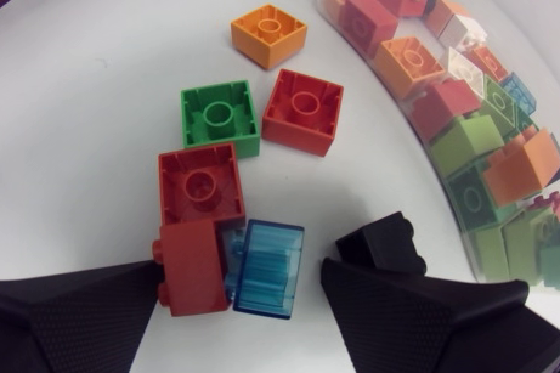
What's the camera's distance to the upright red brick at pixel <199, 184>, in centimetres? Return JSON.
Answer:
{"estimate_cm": 11.2}
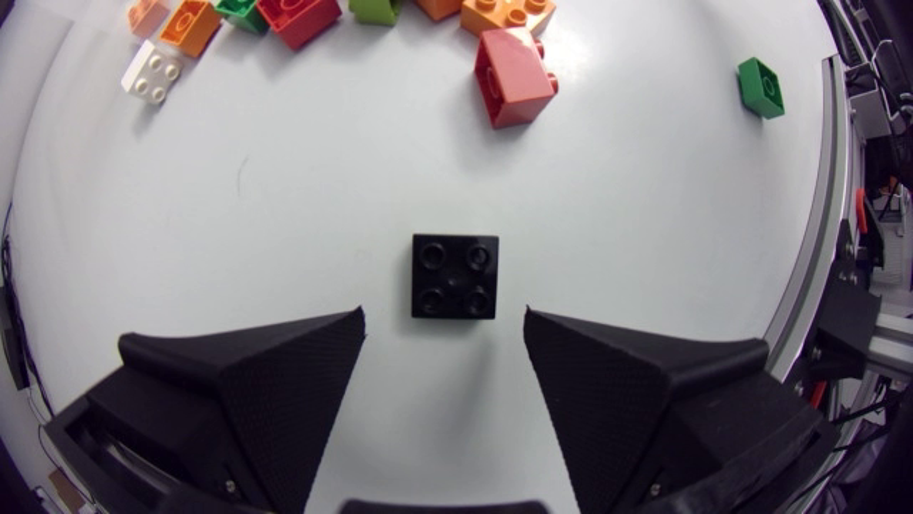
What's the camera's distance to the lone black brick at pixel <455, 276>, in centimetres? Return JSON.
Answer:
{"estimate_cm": 11.7}
